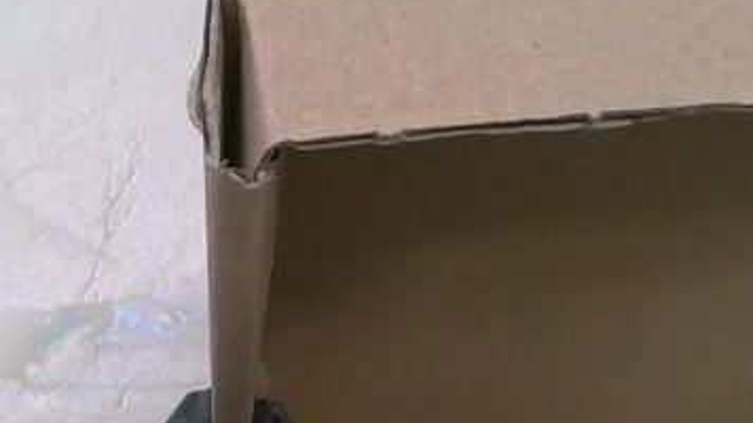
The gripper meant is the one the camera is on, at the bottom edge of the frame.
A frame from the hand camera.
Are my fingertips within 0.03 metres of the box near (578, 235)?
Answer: Nope
